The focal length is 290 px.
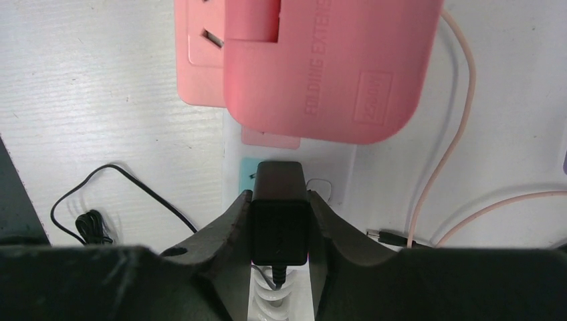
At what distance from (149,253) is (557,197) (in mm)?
260

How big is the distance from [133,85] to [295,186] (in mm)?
135

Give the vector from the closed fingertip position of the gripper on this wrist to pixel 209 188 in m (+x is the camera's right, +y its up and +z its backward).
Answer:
(-0.052, -0.004, -0.063)

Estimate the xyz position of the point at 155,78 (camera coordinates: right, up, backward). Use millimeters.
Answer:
(-83, 52, -189)

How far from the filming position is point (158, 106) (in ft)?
0.639

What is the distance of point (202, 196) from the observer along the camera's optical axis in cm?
21.5

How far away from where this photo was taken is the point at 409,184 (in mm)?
200

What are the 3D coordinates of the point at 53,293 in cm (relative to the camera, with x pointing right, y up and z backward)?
(-2.5, -1.5, -3.1)

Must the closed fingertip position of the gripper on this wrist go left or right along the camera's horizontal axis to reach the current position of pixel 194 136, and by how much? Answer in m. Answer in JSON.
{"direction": "left", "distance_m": 0.060}

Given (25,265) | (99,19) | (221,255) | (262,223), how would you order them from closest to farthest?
1. (25,265)
2. (221,255)
3. (262,223)
4. (99,19)

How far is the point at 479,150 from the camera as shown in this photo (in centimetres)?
18.9

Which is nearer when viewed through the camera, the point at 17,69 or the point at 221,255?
the point at 221,255

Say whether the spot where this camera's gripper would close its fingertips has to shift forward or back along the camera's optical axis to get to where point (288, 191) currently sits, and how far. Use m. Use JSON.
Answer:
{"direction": "back", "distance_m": 0.022}

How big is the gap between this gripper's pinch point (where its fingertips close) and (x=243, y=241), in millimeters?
60

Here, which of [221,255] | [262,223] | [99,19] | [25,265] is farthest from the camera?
[99,19]

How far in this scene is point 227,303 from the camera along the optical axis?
6.8 cm

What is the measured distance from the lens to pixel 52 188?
0.223 metres

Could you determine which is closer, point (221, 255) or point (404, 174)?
point (221, 255)

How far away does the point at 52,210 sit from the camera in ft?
0.744

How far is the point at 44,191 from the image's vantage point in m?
0.224

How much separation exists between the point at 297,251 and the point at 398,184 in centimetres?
10.8

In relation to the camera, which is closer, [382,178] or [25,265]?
[25,265]

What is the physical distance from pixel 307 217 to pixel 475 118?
0.136 m

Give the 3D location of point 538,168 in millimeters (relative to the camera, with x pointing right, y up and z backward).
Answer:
(170, -7, -190)

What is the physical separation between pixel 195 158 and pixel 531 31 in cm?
22.0

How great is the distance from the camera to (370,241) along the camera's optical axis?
0.269ft

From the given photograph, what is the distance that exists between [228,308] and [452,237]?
19.9 centimetres
